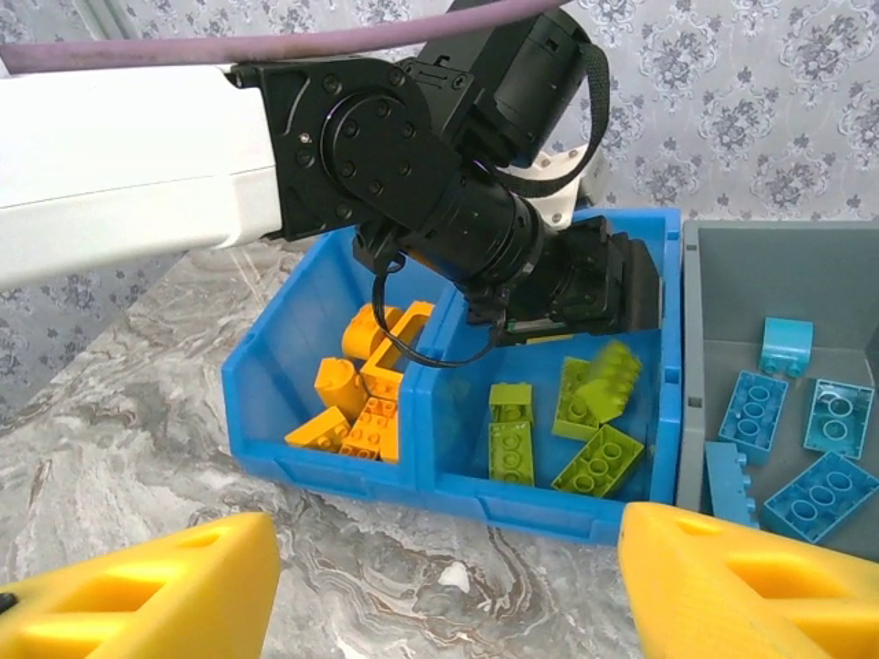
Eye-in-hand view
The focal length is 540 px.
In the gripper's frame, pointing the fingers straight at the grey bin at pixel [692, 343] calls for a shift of 14cm right and 7cm down.
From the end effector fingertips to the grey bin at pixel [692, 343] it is 26cm.
